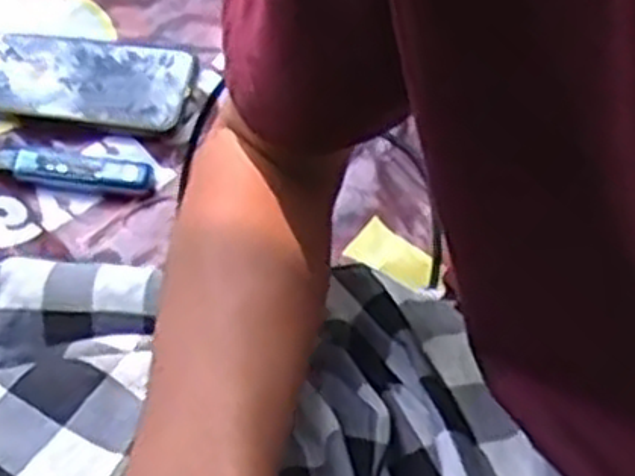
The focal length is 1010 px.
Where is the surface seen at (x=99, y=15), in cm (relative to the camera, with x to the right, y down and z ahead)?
(-16.8, -17.1, 76.4)

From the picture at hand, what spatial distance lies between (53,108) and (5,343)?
24.2 centimetres

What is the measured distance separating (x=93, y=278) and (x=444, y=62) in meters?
0.268

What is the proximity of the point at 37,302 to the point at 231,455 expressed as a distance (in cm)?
24.4

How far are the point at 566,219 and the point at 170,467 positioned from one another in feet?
0.481

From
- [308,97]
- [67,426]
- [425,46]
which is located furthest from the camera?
[67,426]

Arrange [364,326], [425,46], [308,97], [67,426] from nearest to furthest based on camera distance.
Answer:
[425,46] → [308,97] → [67,426] → [364,326]

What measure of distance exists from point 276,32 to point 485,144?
0.289ft

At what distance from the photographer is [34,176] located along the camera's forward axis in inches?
26.77

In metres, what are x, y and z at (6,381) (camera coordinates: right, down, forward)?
(-0.132, 0.061, 0.422)

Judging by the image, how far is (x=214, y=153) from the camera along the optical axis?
43.3 cm

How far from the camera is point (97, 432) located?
0.415 metres

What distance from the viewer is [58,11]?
2.506 feet

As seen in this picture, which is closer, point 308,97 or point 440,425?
point 308,97

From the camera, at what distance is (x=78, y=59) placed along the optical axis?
0.739m

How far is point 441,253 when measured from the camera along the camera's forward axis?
0.627 metres

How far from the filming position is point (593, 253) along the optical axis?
327 mm

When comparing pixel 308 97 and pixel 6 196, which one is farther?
pixel 6 196

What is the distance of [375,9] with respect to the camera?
1.037 feet

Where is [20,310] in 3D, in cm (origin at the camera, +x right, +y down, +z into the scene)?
(-15.6, 3.8, 52.3)

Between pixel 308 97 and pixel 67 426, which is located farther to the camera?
pixel 67 426

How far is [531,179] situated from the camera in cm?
32.5

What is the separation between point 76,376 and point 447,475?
0.519 ft
